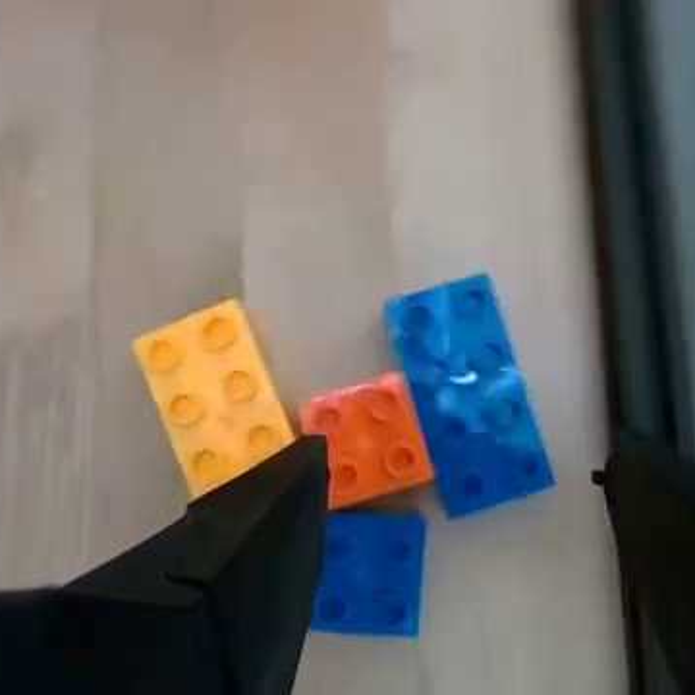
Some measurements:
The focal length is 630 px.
In the robot's wrist image, does the tool tip move up or down to aim at the black table rail at <616, 230>? Answer: From the wrist cam's viewpoint, getting the tool on the black table rail at <616, 230> means going up.
Estimate how much forward motion is left before the fingertips come level with the black table rail at <616, 230>. Answer: Measured along the approach axis, the fingertips are short of the black table rail at <616, 230> by 9.4 cm.
Am I, at my fingertips, closer than 4 cm to the yellow block at <215, 394>? Answer: nope
what sideways move puts the gripper in line with the black table rail at <616, 230>? Answer: Compared with the fingertips, the black table rail at <616, 230> sits off to the side by 5.3 cm right.
